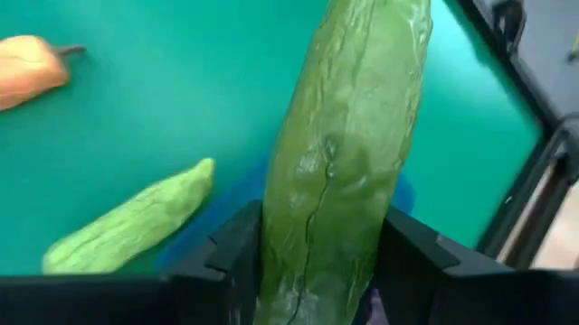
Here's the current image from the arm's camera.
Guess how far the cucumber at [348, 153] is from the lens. 8.0 cm.
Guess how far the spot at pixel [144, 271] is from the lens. 24.0 cm.
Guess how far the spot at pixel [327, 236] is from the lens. 8.3 cm.
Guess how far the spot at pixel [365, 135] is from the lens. 8.0 cm.
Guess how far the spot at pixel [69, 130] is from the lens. 23.3 cm.
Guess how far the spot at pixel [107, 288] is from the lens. 3.4 cm.
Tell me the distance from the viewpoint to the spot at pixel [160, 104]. 25.9 cm.
